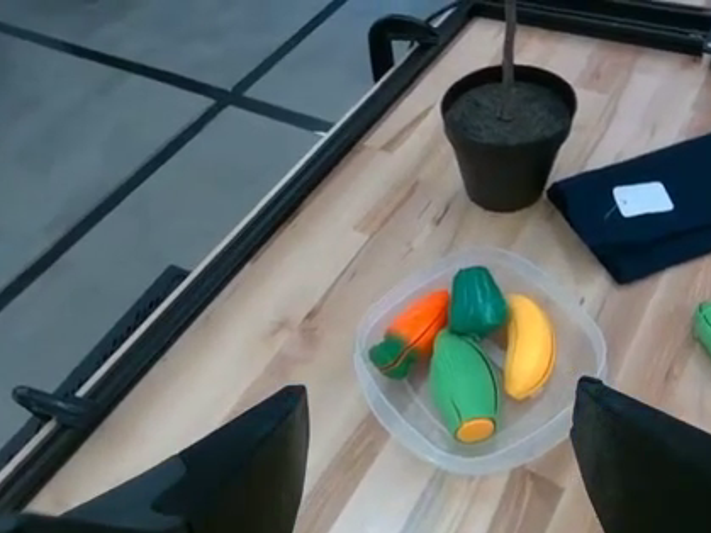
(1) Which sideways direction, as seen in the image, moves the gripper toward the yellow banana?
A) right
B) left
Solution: A
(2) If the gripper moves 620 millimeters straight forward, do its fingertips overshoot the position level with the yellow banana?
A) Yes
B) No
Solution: A
